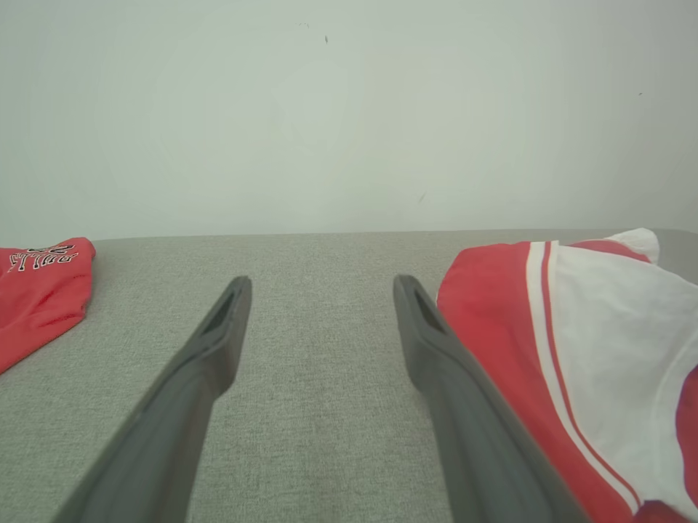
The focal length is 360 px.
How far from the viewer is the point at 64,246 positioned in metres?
0.35

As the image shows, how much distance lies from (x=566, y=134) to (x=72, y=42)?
0.84 metres

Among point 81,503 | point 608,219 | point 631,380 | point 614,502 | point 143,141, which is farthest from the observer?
point 608,219

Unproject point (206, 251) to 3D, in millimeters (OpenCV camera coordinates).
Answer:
(-172, -12, 413)

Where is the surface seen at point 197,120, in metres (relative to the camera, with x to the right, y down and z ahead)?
(-0.245, -0.231, 0.559)

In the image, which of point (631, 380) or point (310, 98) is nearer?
point (631, 380)

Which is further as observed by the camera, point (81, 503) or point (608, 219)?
point (608, 219)

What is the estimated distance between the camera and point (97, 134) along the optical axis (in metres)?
0.54

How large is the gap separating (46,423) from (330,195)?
531 mm

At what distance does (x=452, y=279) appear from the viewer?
0.29 metres

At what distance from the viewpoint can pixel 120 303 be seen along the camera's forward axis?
31.0cm

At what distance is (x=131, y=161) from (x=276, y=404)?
53.2 cm

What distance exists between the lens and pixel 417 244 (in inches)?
18.41

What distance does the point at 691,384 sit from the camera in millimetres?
226

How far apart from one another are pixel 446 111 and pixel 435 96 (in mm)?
34

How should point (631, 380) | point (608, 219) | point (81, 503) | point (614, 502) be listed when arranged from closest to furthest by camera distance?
point (81, 503), point (614, 502), point (631, 380), point (608, 219)

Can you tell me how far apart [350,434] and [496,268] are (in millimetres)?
158

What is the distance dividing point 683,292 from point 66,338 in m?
0.43

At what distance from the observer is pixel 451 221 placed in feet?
2.35

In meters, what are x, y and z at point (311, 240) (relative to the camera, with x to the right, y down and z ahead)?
(-0.048, -0.028, 0.459)

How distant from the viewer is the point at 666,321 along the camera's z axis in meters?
0.21

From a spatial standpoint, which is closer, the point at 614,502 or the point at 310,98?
the point at 614,502

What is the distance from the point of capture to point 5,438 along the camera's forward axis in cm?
18.8
